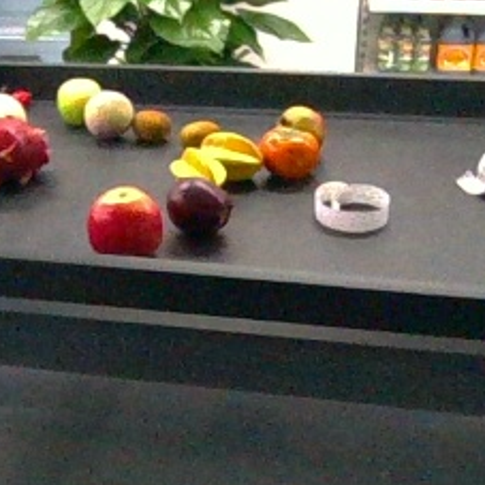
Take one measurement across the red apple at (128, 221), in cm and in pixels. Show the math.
Actual size ≈ 8.7 cm
Edge pixels: (88, 221), (161, 221)
Size in the image = 161 - 88 = 73 px
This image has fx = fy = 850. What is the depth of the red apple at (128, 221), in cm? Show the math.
Depth = focal length × actual size / size in the image = 850 × 8.7 / 73 = 101.3 cm
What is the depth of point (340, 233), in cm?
109.1
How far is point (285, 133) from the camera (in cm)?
123.5
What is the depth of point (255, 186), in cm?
121.2
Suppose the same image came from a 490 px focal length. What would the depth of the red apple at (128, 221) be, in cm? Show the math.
Depth = focal length × actual size / size in the image = 490 × 8.7 / 73 = 58.4 cm
